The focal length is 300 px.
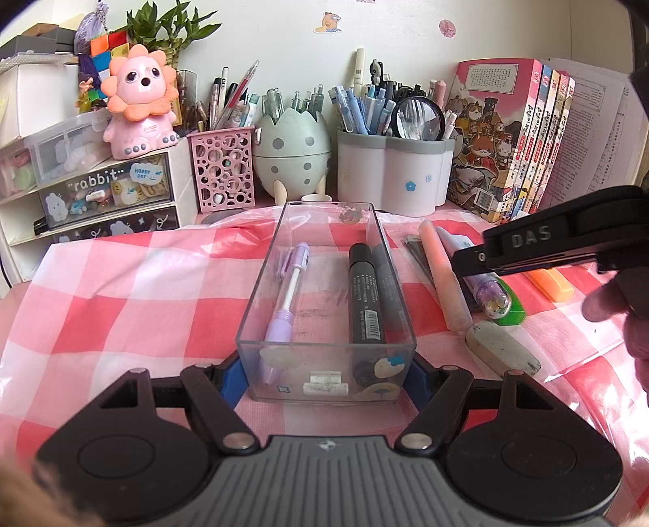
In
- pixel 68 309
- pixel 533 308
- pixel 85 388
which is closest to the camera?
pixel 85 388

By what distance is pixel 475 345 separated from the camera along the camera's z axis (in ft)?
0.542

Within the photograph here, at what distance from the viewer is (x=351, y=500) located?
0.149 ft

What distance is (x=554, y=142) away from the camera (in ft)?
0.941

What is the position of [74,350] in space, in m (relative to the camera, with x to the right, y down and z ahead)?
(-0.169, 0.046, 0.145)

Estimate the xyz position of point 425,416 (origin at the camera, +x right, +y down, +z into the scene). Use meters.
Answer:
(0.026, 0.036, 0.071)

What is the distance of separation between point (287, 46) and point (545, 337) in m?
0.428

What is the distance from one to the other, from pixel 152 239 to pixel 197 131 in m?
0.161

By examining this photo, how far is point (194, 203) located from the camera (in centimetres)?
32.3

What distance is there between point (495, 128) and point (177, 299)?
40.2cm

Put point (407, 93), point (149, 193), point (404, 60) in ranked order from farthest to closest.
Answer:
point (404, 60) > point (407, 93) > point (149, 193)

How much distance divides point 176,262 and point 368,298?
157 millimetres

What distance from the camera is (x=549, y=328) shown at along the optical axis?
182mm

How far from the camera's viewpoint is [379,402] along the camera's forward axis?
0.463ft

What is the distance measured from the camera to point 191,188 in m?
0.311

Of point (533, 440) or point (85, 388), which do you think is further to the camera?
point (85, 388)

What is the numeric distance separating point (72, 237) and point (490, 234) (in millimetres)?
343

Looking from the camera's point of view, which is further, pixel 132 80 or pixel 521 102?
pixel 521 102

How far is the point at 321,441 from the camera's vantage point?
6.2 centimetres

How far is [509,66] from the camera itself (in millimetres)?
261

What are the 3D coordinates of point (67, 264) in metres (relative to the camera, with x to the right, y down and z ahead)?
(-0.221, -0.015, 0.186)

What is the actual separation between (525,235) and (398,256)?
0.504 ft
